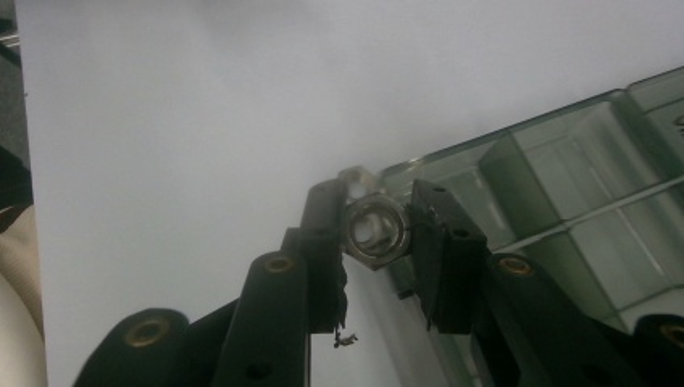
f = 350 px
**Compare the depth of the spot at (x=581, y=287) and the spot at (x=634, y=176). Which is farther? Answer in JSON.**
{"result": "spot at (x=634, y=176)"}

**Camera-to-spot at (x=521, y=20) range? (in centimetres) Answer in JSON.**
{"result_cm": 23.2}

**Check whether the distance from the camera to the spot at (x=470, y=58) exceeds 17 centimetres. Answer in JSON.**
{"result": true}

**Need the farther of the spot at (x=538, y=281) and the spot at (x=342, y=163) from the camera. Answer in JSON.**
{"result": "spot at (x=342, y=163)"}

**Estimate the distance between the camera and the spot at (x=352, y=312). (in centimetres) Answer in JSON.**
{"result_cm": 17.2}

**Estimate the real-world distance between the spot at (x=538, y=281) and the spot at (x=470, y=58). (in centimetres) Answer in JSON.**
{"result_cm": 19.1}

